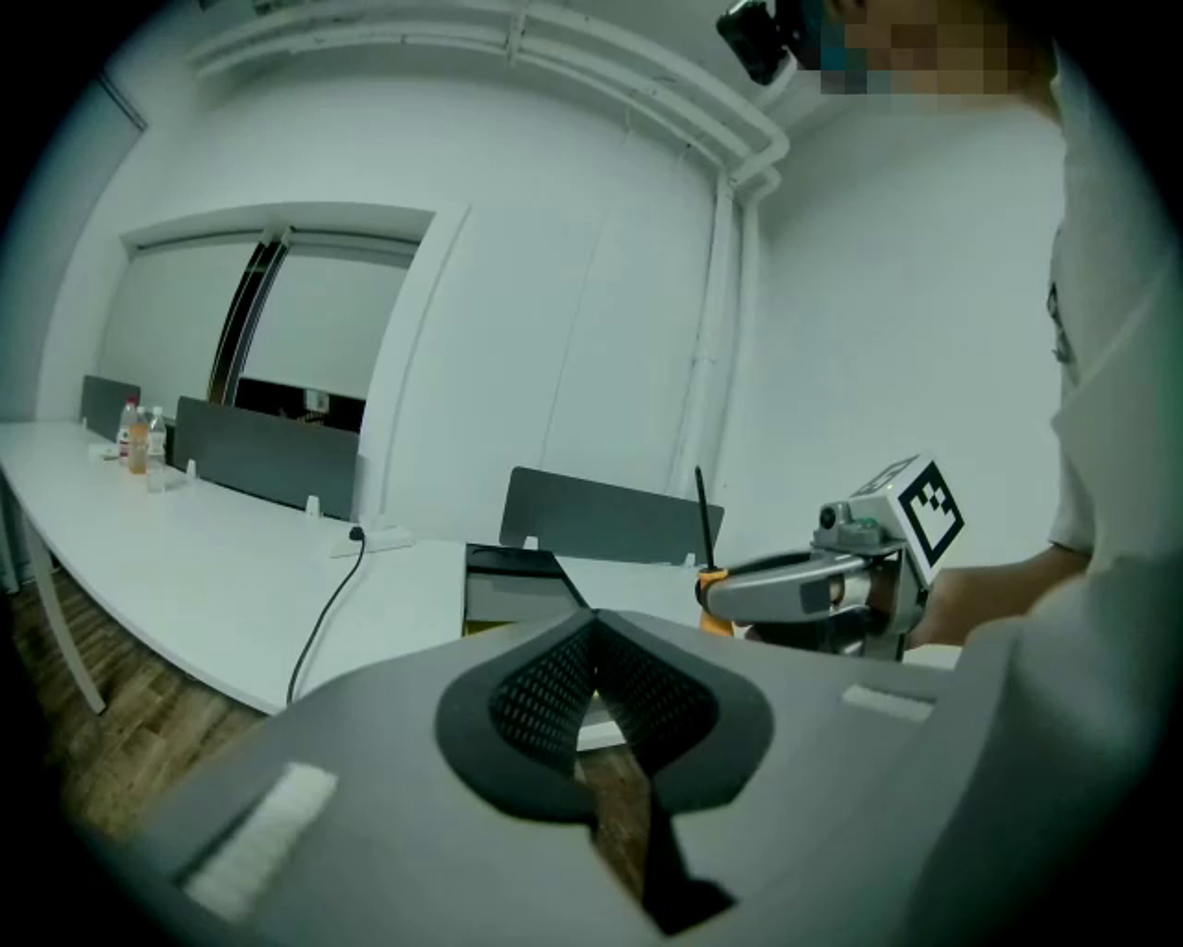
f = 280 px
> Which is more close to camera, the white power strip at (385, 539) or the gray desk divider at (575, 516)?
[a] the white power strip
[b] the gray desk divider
[a]
